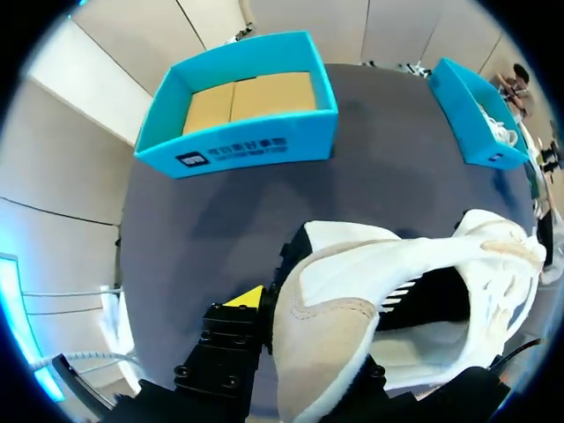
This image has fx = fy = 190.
viewer distance to the spot at (217, 300): 13.3 inches
depth of the spot at (286, 127): 9.7 inches
the spot at (173, 75) depth (from camera): 13.1 inches
3D distance between the spot at (217, 300) and the spot at (257, 274): 4.2 inches
measured distance the spot at (171, 241) to the spot at (286, 127): 13.6 inches
closer to camera (the spot at (171, 241) vs the spot at (375, 215)): the spot at (375, 215)
